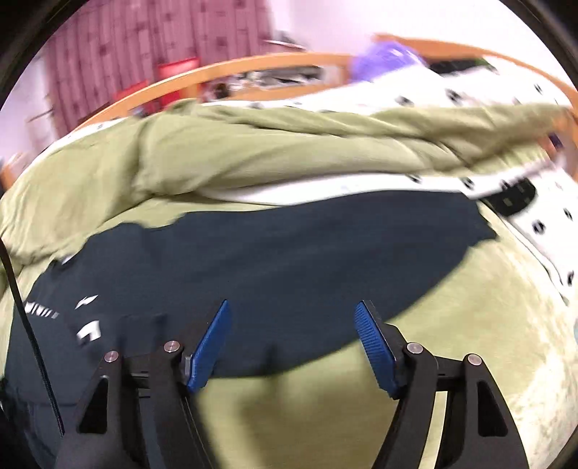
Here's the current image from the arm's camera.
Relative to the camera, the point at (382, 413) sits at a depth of 5.1 inches.
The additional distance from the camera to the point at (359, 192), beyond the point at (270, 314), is 4.3 inches.
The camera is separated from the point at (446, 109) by 10.2 inches.
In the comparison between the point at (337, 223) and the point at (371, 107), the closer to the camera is the point at (337, 223).
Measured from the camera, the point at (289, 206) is 11.9 inches away.
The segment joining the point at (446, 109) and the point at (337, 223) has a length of 11.5 inches.
